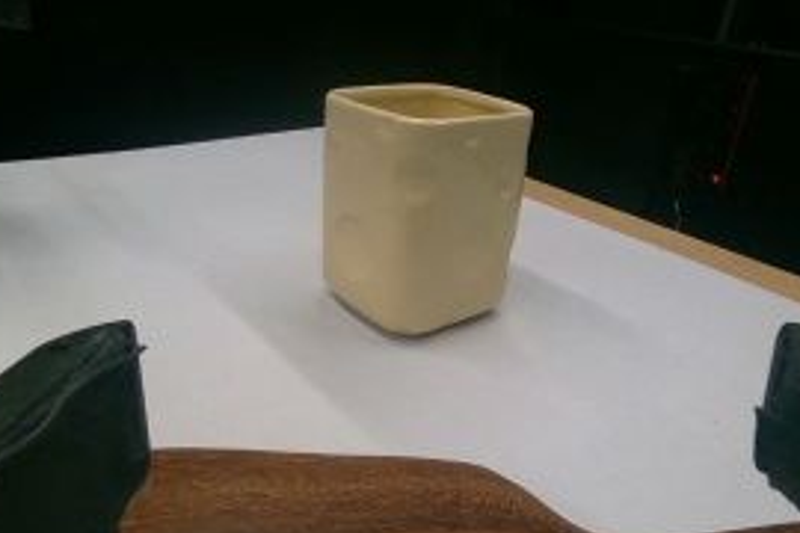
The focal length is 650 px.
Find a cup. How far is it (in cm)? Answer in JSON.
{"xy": [428, 143], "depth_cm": 27.3}
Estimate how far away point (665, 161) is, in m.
1.69
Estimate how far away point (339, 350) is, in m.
0.31
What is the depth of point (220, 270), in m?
0.38
